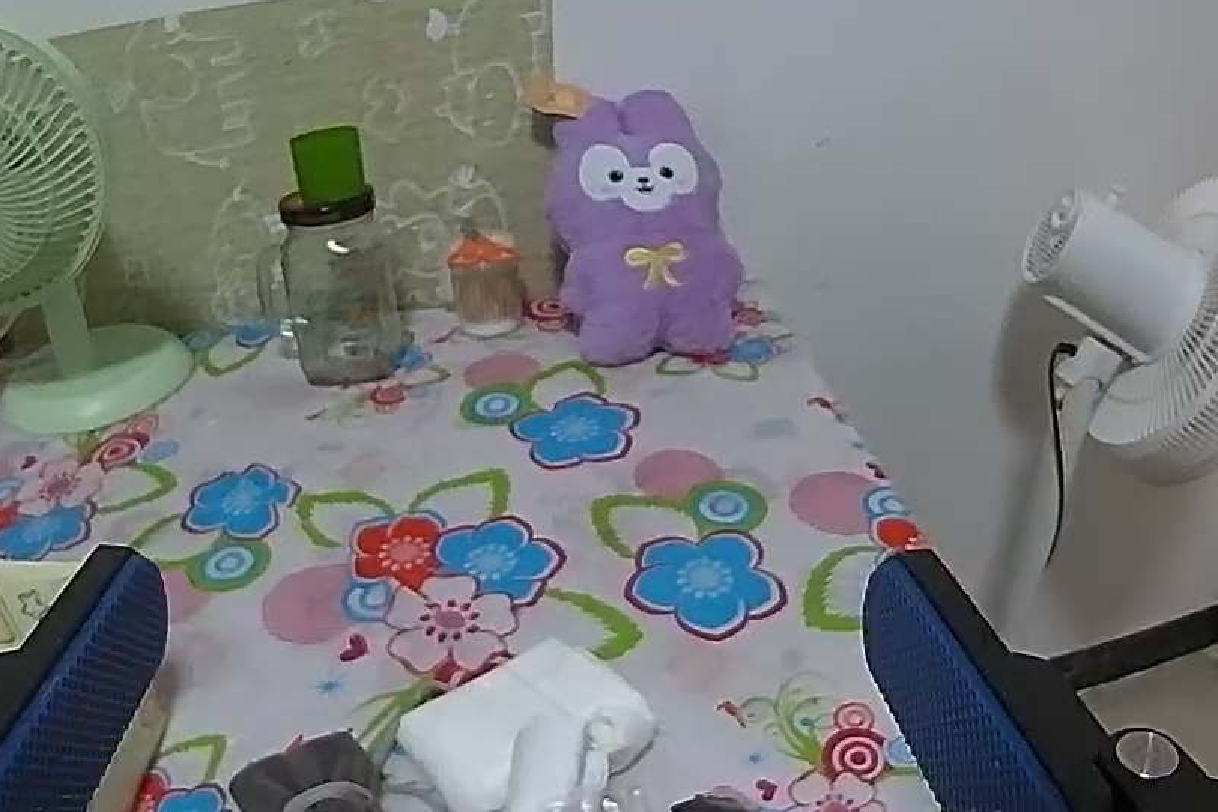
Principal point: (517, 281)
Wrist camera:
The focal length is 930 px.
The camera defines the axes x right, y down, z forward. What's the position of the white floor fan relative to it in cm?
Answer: (56.9, 0.9, 62.3)
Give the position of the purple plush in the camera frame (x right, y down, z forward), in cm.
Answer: (9.0, -7.7, 68.3)
